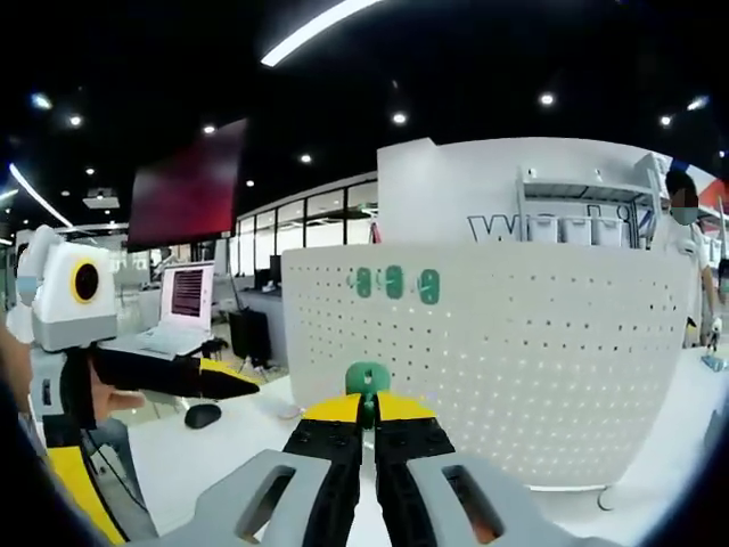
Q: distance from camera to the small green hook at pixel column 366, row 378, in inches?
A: The depth is 5.0 in.
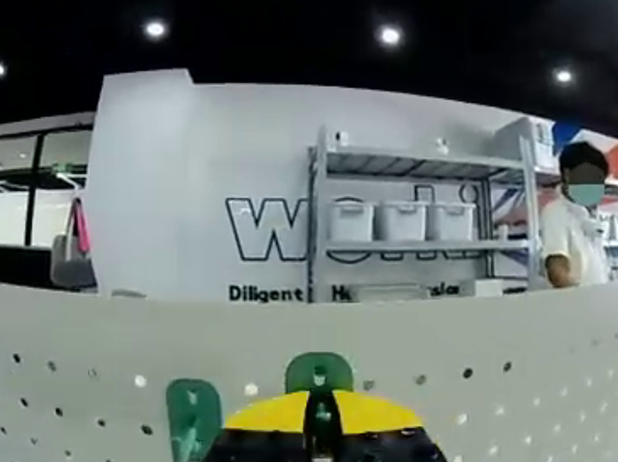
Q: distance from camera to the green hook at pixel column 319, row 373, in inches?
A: The depth is 4.8 in.
